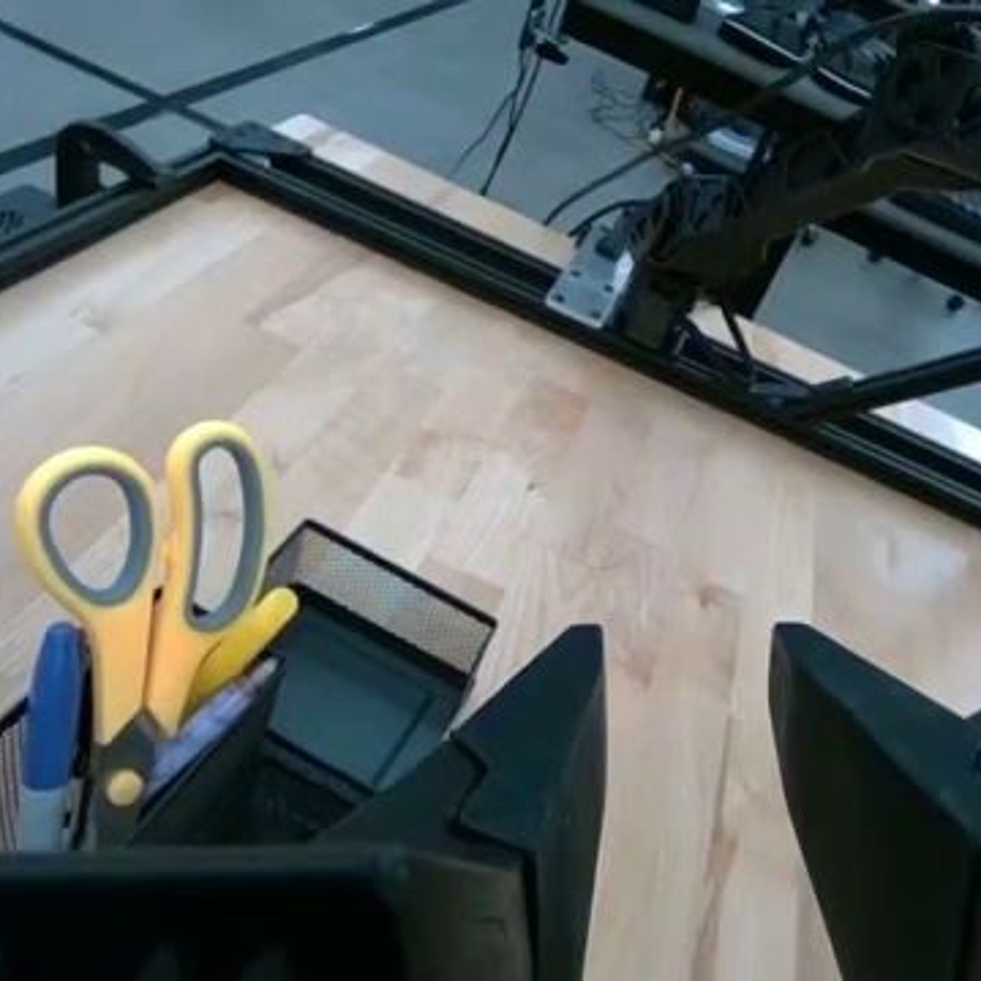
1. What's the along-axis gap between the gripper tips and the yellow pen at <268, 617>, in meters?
0.15 m
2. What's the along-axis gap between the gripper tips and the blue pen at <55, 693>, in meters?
0.12 m
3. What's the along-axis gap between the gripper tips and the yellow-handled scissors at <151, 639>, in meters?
0.14 m
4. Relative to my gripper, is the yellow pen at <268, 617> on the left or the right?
left
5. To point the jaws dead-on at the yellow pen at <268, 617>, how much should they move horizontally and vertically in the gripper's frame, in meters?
left: 0.12 m, then down: 0.08 m
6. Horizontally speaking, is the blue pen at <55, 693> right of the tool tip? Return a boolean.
false
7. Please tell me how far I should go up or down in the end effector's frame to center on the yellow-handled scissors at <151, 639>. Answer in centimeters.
down: 8 cm
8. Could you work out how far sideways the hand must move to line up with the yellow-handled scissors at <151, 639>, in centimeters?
left: 15 cm
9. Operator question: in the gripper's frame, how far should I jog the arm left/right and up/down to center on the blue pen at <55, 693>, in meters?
left: 0.17 m, then down: 0.08 m
